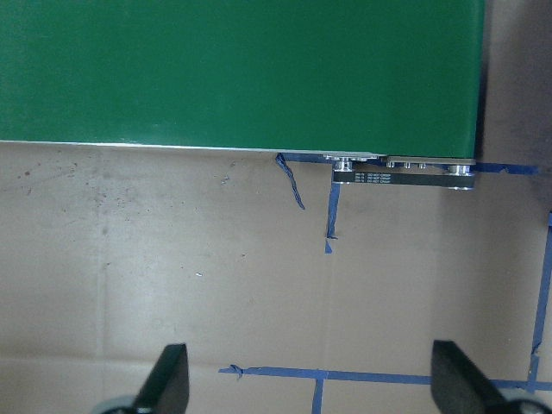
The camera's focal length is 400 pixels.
Measured from the camera, is the spot at pixel <510, 166> farther than the spot at pixel <376, 49>?
A: Yes
B: No
A
Measured from the camera, is the spot at pixel <87, 98> farther than the spot at pixel <239, 317>?
A: No
B: Yes
A
Measured from the camera, is the spot at pixel <282, 342> farther than the spot at pixel <107, 85>?
A: No
B: Yes
B
